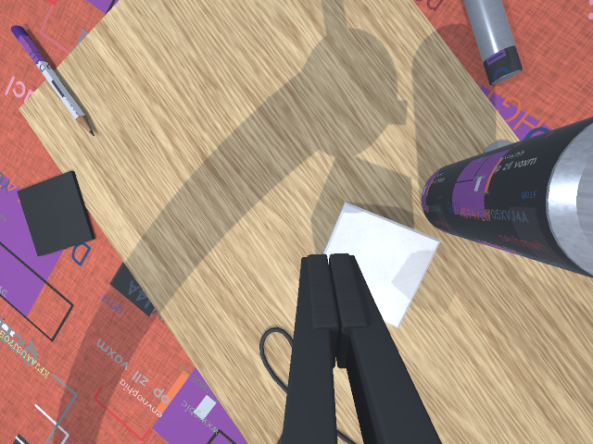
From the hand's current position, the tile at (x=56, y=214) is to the left.
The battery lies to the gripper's right.
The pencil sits 311mm from the gripper's fingertips.
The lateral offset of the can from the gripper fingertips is 63mm to the right.
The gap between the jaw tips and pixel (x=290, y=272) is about 127mm.
